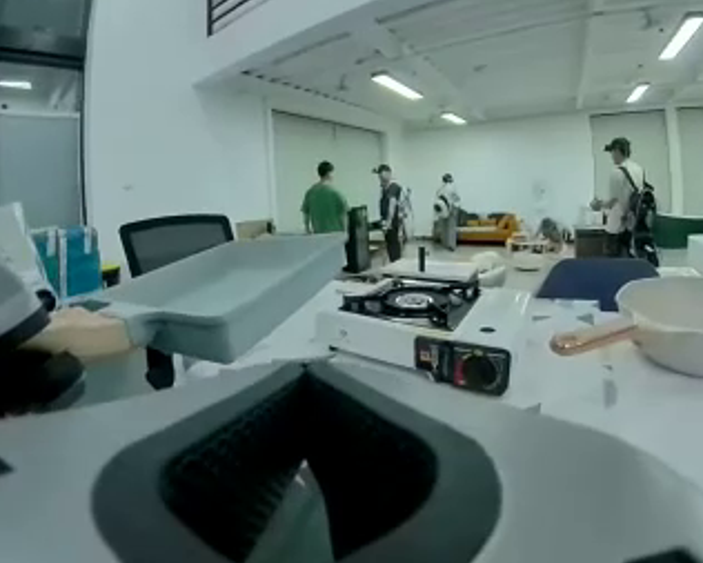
Query: how far is the point at (552, 90) from the point at (363, 23) in real life
a: 39.8ft
b: 22.1ft
c: 12.3ft
Result: c
Query: distance camera the point at (337, 152)
a: 16.4ft
b: 28.5ft
Result: a
Query: When you look at this photo, can you tell me which of the two, the point at (285, 99) or the point at (250, 326), is positioned farther away from the camera that took it?
a: the point at (285, 99)
b: the point at (250, 326)
Result: a
Query: Please report the distance between the lens and the point at (552, 90).
a: 30.4ft
b: 14.0ft
c: 65.7ft
Result: b
Query: If I'm looking through this camera, how far away is the point at (38, 3)?
a: 3.6ft
b: 5.2ft
c: 11.1ft
d: 7.6ft
Result: b
Query: Depth to the point at (154, 65), please.
a: 3.9ft
b: 8.2ft
Result: b
Query: What's the depth to the point at (363, 23)?
a: 3.7ft
b: 14.1ft
c: 27.5ft
d: 7.2ft
Result: d
